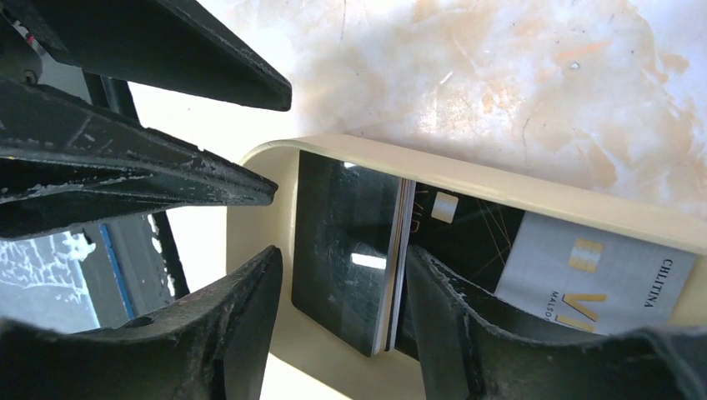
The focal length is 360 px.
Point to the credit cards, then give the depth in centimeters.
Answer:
(341, 250), 15.5 centimeters

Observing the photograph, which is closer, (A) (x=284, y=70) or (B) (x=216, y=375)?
(B) (x=216, y=375)

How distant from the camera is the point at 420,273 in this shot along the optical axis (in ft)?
0.40

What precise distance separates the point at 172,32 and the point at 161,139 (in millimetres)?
33

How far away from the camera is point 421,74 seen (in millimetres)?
144

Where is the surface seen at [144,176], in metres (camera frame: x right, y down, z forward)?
(-0.054, -0.007, 0.092)

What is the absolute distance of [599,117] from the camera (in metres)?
0.12

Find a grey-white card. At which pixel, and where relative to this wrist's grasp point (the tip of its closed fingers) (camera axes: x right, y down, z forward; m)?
[592, 276], offset (0.086, 0.005, -0.026)

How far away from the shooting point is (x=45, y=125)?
6.7cm

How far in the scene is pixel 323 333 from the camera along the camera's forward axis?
0.556 feet

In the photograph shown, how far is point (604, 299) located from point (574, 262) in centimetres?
1.6

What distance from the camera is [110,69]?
0.11m

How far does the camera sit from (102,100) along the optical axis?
243 mm

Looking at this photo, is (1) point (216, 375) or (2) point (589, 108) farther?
(2) point (589, 108)

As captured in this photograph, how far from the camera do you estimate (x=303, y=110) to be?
0.572ft

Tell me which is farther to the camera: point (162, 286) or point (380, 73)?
point (162, 286)

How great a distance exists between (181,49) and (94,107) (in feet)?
0.12

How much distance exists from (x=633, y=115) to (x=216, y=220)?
212mm

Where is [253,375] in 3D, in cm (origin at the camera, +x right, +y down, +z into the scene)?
(-2.9, 5.0, 10.5)
